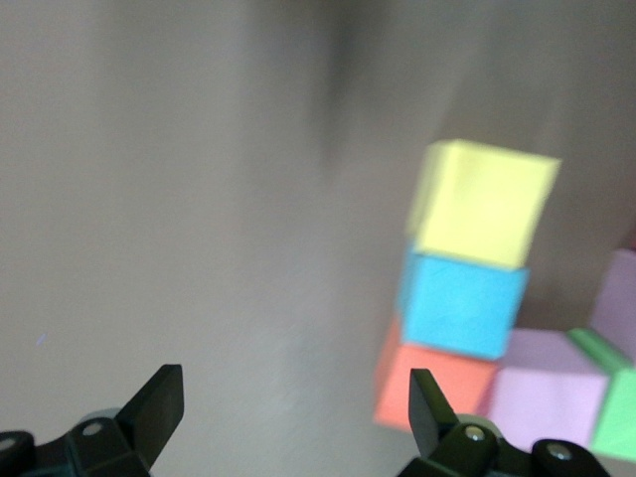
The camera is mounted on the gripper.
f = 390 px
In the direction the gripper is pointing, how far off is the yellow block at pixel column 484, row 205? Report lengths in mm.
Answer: 55 millimetres more.
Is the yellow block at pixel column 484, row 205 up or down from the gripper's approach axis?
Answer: You'd move up.
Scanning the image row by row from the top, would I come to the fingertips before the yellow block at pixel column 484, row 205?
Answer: No.
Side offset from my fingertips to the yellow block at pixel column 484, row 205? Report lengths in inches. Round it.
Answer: Probably 4 inches to the right.
